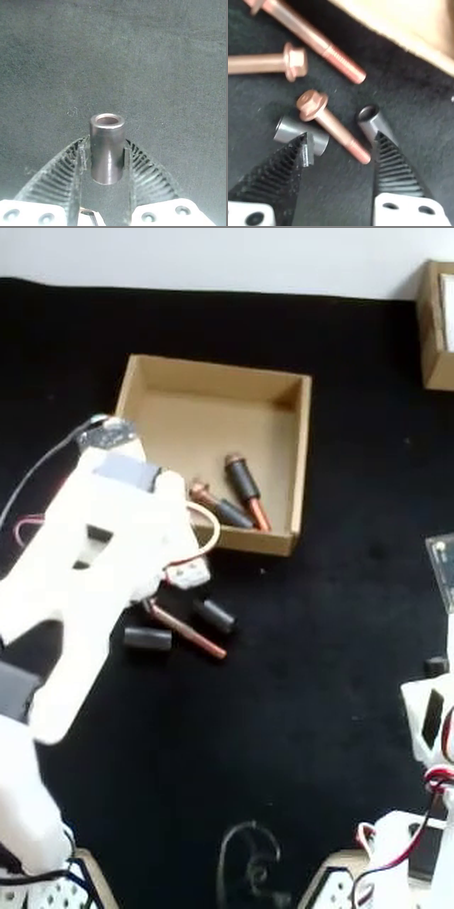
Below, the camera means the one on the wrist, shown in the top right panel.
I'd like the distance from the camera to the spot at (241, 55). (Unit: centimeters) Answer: 11.3
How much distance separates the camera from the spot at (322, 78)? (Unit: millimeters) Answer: 122
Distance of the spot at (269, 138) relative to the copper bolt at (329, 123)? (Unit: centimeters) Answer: 4.4
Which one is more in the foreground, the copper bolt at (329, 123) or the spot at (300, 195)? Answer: copper bolt at (329, 123)
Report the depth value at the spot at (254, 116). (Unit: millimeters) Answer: 134
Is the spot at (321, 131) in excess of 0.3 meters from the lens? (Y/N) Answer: N
